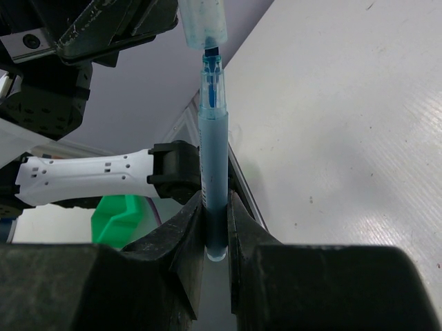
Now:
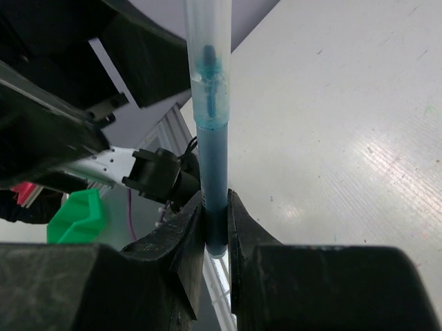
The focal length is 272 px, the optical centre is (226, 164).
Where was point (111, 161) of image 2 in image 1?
[127, 166]
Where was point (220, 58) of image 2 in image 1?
moved
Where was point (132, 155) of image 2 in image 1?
[149, 153]
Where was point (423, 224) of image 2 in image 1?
out of view
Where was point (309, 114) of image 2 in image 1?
[355, 91]
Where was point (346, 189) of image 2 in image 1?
[408, 193]
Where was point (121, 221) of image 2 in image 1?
[156, 214]
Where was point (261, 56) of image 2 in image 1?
[293, 21]
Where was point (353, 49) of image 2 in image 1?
out of view
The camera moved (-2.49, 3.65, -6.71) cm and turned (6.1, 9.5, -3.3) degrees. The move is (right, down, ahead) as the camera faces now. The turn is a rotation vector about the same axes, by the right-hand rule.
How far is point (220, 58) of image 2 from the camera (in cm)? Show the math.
In image 1: it moved, so can't triangulate
Depth by eye ≈ 7.4 cm
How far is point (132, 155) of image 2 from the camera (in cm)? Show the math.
In image 1: (149, 153)
Lens distortion: small
With the camera's turn undone = (149, 153) rotated by (-6.1, -9.5, 3.3) degrees = (97, 176)
Parallax in x = 97 − 132 = -35 px
Pixels from centre = 97 − 226 = -129 px
Depth = (focal length × move right − pixels from centre × move ahead) / parallax = (272 × (-2.49) − (-129) × (-6.71)) / (-35) = (-677.28 − 865.59) / (-35) = -1542.87 / (-35) = 44.1 cm
